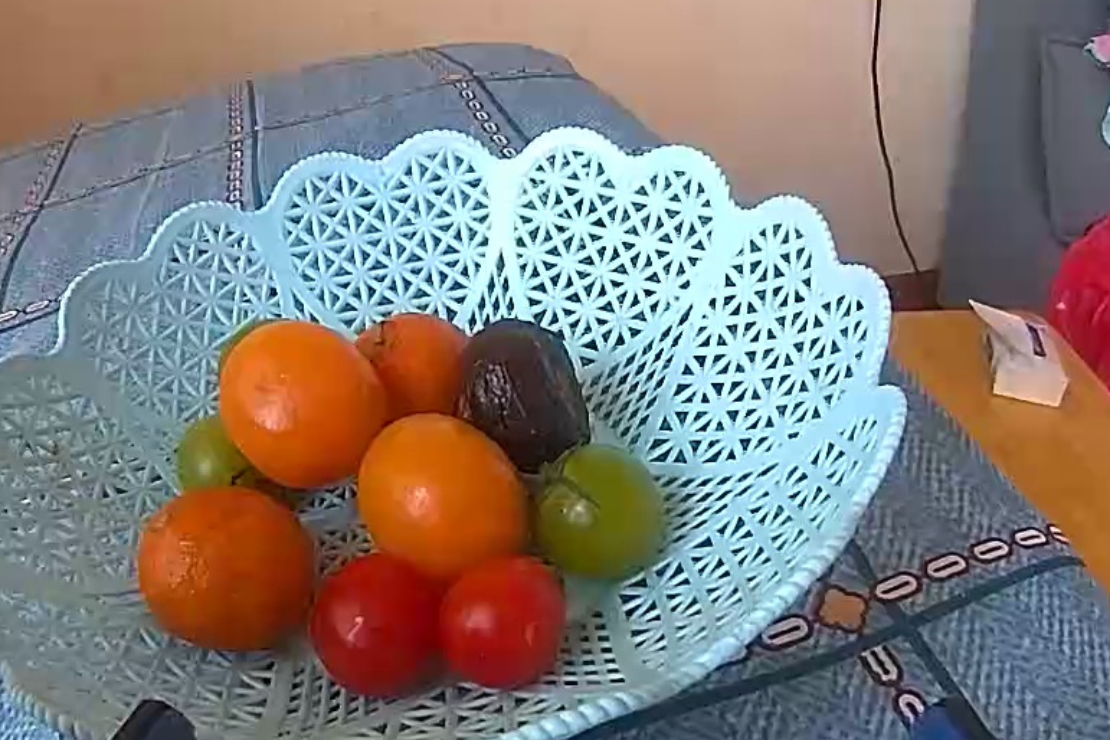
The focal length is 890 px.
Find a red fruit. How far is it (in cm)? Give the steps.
Location: (501, 614)
Endpoints: (501, 559), (501, 688)
Apparent size = 688 - 559 = 129 px
Real size ~ 2.5 cm
Distance from the camera = focal length * real size / apparent size = 890 * 2.5 / 129 = 17.2 cm
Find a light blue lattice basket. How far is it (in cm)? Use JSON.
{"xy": [717, 334], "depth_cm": 23.0}
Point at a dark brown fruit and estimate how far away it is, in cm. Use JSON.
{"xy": [519, 393], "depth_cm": 20.1}
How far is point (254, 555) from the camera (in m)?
0.178
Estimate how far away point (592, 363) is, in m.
0.254
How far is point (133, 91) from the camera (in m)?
1.042
